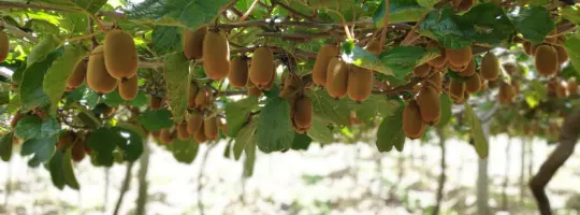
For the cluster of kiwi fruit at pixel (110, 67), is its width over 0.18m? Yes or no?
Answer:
No
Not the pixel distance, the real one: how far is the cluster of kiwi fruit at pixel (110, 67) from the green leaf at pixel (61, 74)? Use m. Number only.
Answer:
0.07
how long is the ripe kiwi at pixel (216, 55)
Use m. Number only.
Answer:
0.07
